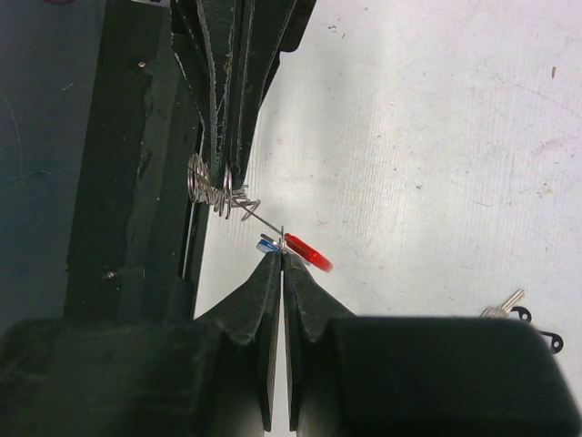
Looking at this photo, is the point at <138, 85> or the point at <211, 75> farther from where the picture was taken?
The point at <138, 85>
Depth estimate for the point at <407, 86>, please.
0.387m
From the camera, how far is the point at <407, 29>?
0.390m
What's the range from the camera to the point at <580, 137>?
0.368m
For this image, is the point at <290, 147> less than 0.2m away from the camera? Reply YES or NO.
NO
How far does the point at <211, 75> sit from the point at <536, 165>?
0.379m
How far is the point at <536, 165> from me, looking through this camera?
0.371m
